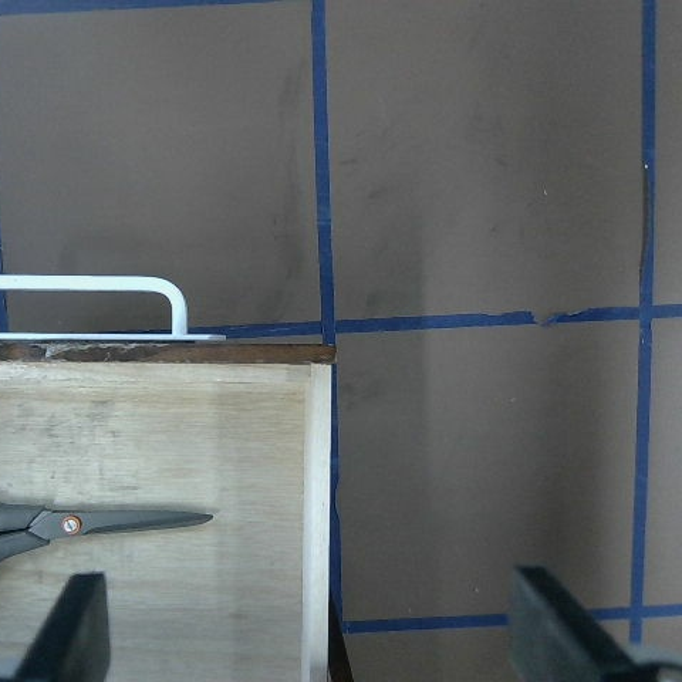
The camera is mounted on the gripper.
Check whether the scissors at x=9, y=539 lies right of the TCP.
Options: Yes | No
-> No
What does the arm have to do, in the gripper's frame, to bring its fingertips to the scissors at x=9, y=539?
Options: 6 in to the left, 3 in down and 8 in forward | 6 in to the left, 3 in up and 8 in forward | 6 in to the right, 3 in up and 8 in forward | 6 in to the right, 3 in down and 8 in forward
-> 6 in to the left, 3 in down and 8 in forward
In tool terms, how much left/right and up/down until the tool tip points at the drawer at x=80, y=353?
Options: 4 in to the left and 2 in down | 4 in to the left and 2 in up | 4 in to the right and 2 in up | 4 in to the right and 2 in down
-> 4 in to the left and 2 in up
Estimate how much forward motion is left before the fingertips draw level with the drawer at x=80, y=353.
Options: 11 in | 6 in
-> 6 in
